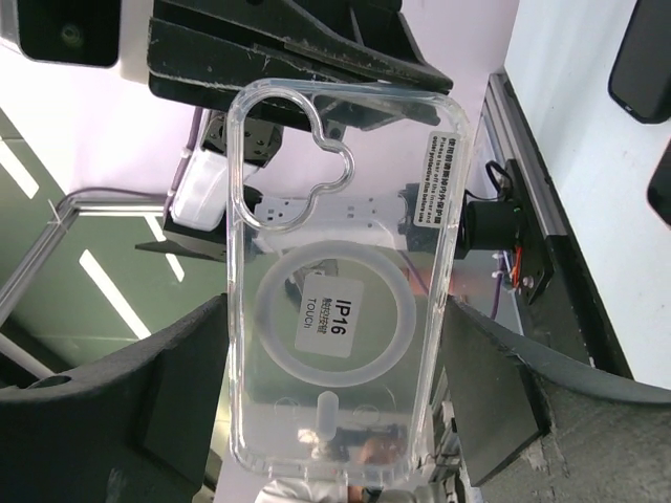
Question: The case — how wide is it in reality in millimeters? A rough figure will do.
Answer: 76

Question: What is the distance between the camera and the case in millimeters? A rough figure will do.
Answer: 140

